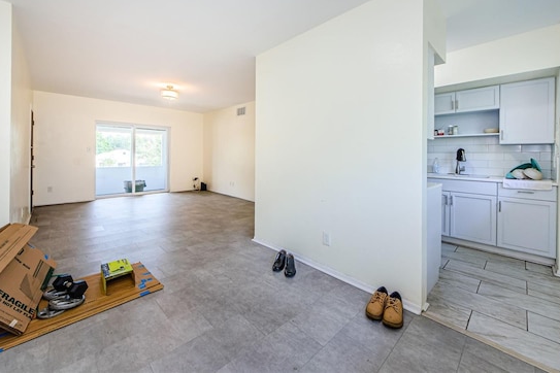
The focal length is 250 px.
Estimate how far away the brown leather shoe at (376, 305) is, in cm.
180.9
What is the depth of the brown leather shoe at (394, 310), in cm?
171.7
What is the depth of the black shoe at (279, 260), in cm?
253.6
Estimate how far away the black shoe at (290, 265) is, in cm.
244.3
